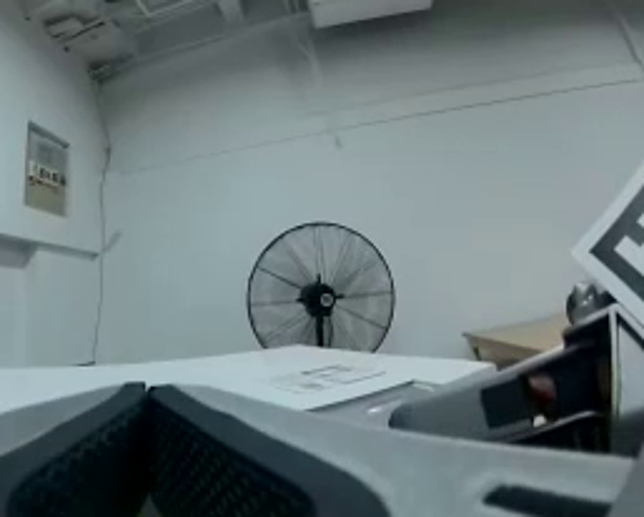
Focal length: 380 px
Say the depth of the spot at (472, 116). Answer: 8.8 ft
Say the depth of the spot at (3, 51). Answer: 4.6 ft
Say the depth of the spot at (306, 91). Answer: 8.7 ft
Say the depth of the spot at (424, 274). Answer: 8.5 ft
